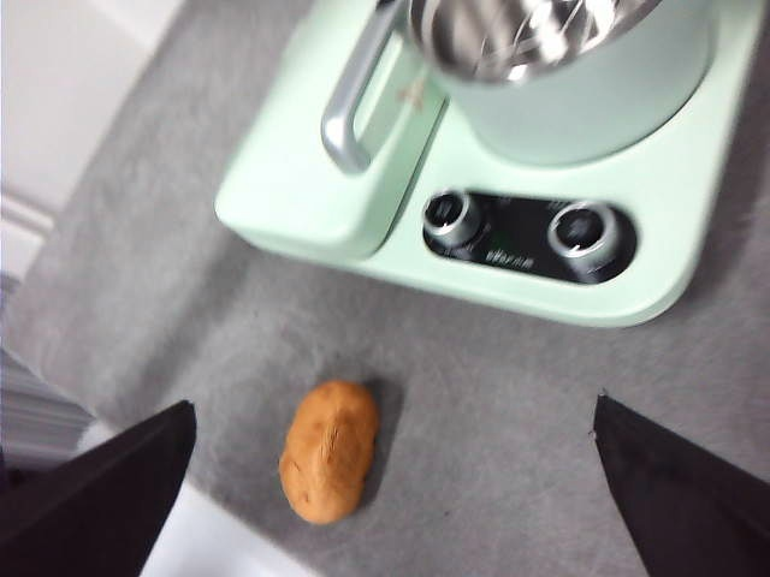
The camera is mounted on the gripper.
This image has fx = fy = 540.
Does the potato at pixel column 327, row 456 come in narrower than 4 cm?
No.
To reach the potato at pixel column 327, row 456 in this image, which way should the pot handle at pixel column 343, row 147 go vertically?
down
